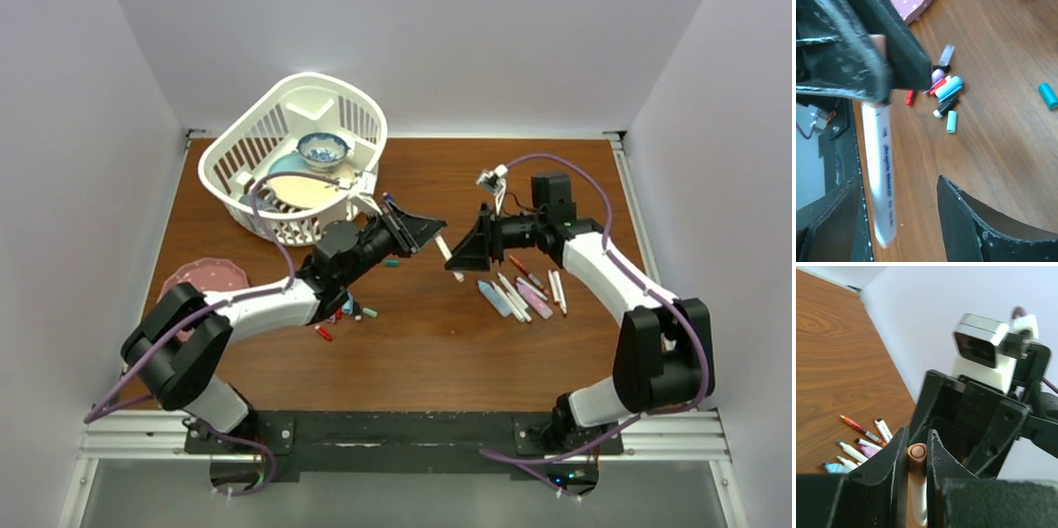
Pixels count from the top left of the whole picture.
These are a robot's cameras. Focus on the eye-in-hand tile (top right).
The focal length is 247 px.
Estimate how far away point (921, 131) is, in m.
0.400
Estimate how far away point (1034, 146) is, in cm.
27.8
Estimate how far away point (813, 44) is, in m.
0.113
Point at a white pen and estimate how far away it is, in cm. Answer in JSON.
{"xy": [884, 180], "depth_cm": 12.1}
